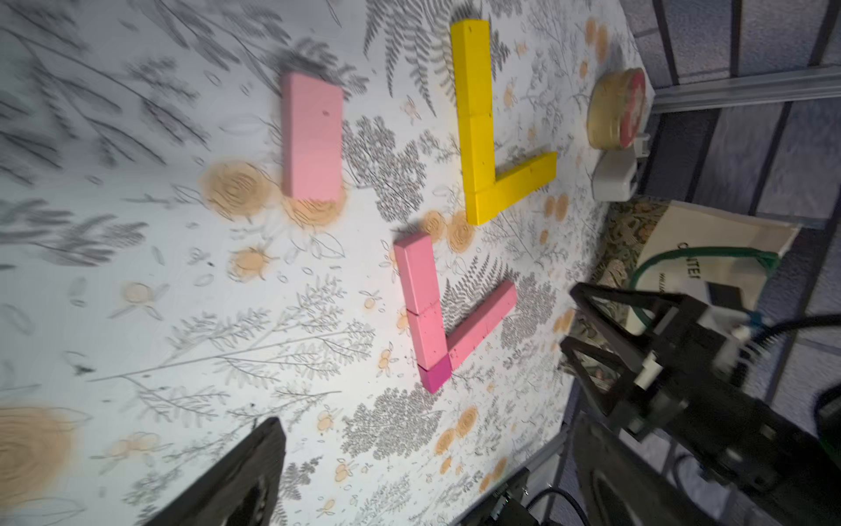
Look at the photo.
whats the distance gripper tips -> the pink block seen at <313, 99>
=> Approximately 15.7cm
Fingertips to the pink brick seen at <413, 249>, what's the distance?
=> Approximately 14.9cm
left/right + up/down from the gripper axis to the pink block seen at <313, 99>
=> Left by 5.9cm; up by 8.9cm
